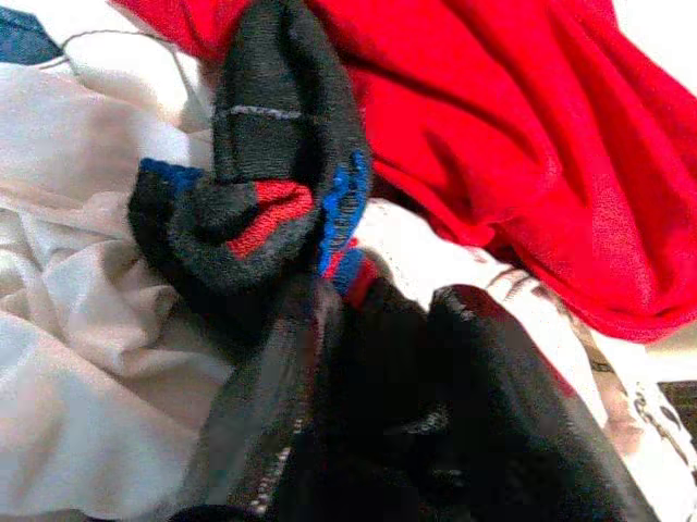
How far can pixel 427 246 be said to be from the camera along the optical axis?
13.1cm

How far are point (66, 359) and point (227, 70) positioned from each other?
7.1 cm

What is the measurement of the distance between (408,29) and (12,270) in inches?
4.39

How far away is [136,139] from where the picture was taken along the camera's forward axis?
0.126 m

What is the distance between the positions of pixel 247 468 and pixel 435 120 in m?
0.099

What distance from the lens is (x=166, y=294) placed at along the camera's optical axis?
3.66 inches

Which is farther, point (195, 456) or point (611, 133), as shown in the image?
point (611, 133)

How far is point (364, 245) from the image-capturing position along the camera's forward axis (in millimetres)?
113

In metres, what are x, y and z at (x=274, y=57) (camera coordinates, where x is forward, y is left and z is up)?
(0.102, 0.017, 0.047)

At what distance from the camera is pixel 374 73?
0.119 meters

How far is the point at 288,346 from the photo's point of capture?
0.066 meters

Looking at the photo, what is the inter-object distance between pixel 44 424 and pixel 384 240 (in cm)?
8.2

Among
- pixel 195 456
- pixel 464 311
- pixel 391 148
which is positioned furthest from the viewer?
pixel 391 148

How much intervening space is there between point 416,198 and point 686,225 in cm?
7.9

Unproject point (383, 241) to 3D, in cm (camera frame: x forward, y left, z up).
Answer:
(11.7, -0.9, 0.4)

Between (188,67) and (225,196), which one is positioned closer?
(225,196)

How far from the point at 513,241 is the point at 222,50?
0.353 ft

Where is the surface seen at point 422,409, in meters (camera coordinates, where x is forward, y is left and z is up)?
(0.089, -0.015, -0.031)

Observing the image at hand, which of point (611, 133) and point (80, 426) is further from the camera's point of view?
point (611, 133)

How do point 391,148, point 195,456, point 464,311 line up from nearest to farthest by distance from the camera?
point 195,456
point 464,311
point 391,148

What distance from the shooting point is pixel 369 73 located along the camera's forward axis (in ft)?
0.390

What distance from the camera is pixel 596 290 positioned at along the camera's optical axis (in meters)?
0.143

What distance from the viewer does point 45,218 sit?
0.343ft
